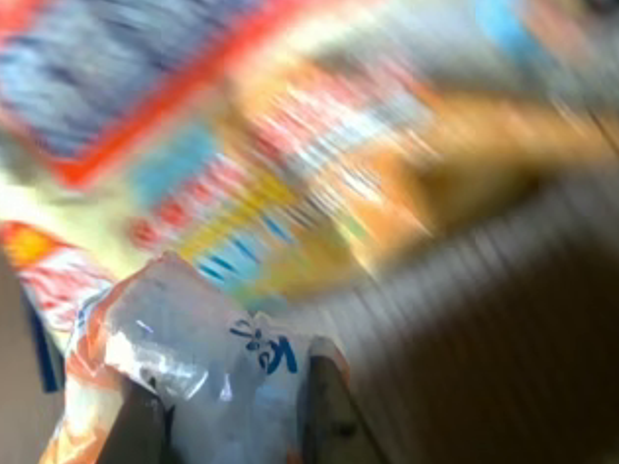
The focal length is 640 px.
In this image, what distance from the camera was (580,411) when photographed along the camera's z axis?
0.386 ft

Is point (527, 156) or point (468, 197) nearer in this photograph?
point (527, 156)

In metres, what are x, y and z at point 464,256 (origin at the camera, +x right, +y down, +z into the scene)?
(0.030, 0.005, 0.131)

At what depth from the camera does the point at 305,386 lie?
0.272 ft

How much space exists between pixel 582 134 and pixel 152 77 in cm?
8.1

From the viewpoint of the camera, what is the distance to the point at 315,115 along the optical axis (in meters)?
0.124

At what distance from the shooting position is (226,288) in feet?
0.476

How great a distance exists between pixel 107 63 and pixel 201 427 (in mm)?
83

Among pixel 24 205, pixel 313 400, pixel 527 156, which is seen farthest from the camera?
pixel 24 205

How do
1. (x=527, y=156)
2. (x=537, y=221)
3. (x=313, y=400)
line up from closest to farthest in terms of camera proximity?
(x=313, y=400) < (x=527, y=156) < (x=537, y=221)

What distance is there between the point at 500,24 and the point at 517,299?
0.169 feet

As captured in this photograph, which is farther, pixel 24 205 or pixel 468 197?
pixel 24 205

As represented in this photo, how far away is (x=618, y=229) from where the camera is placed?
11.2 cm

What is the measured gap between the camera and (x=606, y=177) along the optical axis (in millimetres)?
112

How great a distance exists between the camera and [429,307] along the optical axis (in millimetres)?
136

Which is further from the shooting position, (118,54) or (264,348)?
(118,54)

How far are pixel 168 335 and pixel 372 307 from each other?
6.7 cm

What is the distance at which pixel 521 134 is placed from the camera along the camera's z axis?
0.326 feet

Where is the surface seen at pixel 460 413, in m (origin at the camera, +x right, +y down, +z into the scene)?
(0.029, 0.035, 0.133)

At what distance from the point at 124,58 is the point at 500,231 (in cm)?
8.2

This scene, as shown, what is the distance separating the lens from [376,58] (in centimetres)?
11.3

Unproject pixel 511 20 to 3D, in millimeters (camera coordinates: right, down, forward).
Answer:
(29, -31, 97)

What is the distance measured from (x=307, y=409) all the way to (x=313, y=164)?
6.1 centimetres
